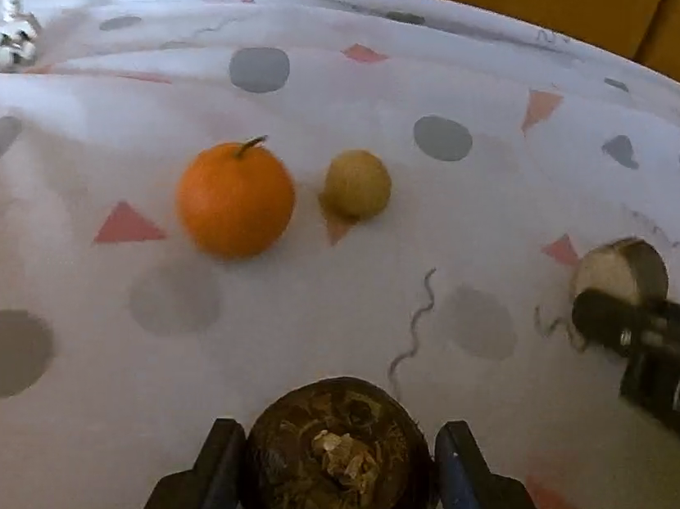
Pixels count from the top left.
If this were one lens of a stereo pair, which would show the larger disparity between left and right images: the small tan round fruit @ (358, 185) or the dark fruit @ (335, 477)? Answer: the dark fruit
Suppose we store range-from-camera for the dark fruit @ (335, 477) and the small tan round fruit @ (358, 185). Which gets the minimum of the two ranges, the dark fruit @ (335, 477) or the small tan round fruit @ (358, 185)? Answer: the dark fruit
